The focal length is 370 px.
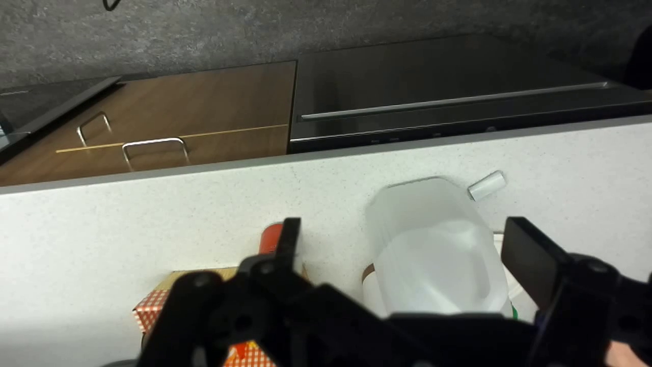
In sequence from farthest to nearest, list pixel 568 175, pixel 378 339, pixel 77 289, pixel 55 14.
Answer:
pixel 55 14
pixel 77 289
pixel 568 175
pixel 378 339

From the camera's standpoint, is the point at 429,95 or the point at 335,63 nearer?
the point at 429,95

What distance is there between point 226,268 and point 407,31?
3.554ft

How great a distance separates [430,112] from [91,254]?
616 mm

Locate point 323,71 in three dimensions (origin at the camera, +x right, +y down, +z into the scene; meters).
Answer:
(-0.011, -0.313, 1.038)

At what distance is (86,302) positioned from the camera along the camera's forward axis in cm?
66.9

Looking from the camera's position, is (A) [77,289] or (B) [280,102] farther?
(B) [280,102]

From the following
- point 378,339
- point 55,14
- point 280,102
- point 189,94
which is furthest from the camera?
point 55,14

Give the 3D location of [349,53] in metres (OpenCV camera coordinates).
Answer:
(0.072, -0.425, 1.219)

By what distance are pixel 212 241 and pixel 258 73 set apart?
28.16 inches

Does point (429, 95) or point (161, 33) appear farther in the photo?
point (161, 33)

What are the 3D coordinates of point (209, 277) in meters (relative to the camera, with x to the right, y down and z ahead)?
(-0.035, 0.027, 0.110)

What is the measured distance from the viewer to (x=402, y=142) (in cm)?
57.0

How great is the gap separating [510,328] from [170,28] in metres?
1.497

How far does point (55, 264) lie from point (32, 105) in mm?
664

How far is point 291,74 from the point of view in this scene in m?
1.103

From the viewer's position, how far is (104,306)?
2.215 feet

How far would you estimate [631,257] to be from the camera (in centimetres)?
67.7

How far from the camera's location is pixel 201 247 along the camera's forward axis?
2.038ft

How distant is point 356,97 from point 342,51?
555 mm

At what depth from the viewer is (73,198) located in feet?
1.850

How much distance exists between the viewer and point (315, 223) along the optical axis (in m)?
0.609

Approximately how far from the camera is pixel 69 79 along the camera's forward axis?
141.7 cm
